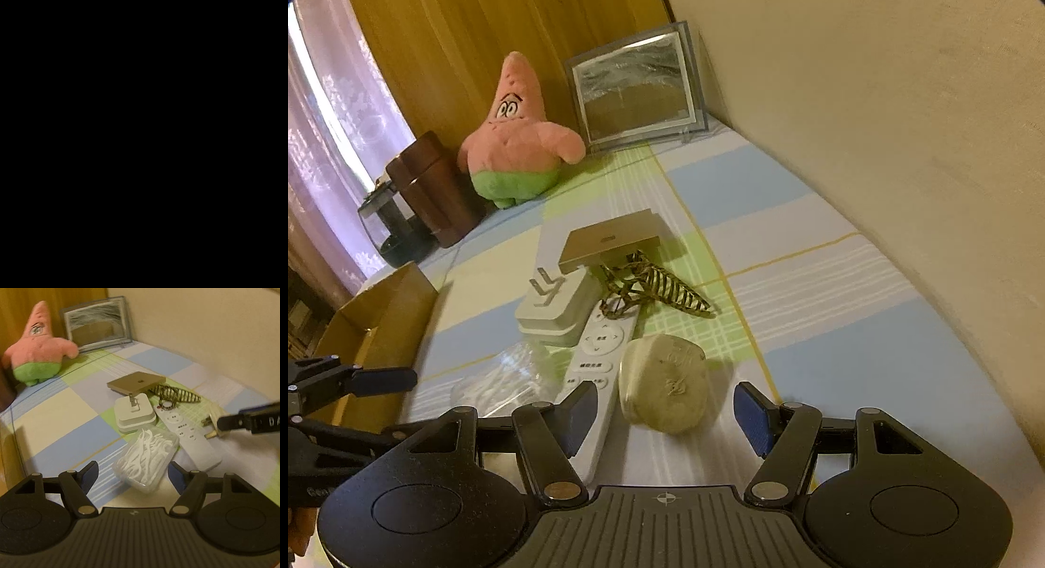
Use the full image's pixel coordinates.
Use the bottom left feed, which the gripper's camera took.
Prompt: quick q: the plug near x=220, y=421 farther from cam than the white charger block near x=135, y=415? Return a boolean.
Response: false

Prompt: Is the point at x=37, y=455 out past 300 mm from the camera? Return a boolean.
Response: false

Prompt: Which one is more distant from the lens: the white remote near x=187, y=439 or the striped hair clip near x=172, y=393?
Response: striped hair clip

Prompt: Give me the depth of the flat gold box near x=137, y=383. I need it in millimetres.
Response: 291

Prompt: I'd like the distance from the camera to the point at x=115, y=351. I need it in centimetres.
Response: 46.0

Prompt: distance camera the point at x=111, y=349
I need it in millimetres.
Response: 473

